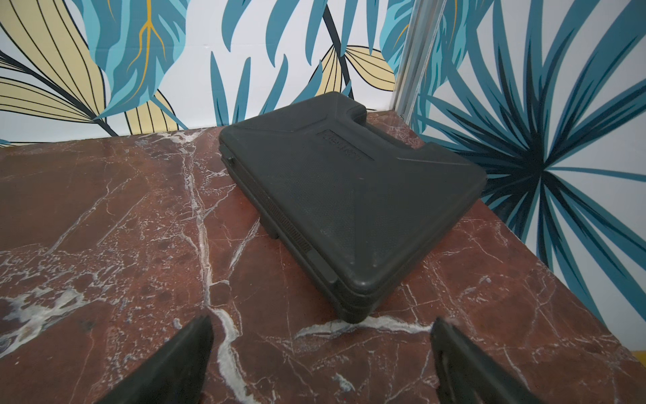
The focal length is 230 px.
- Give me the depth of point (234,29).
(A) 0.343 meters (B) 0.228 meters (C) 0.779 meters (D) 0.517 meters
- A
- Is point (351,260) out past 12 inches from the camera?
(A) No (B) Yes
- A
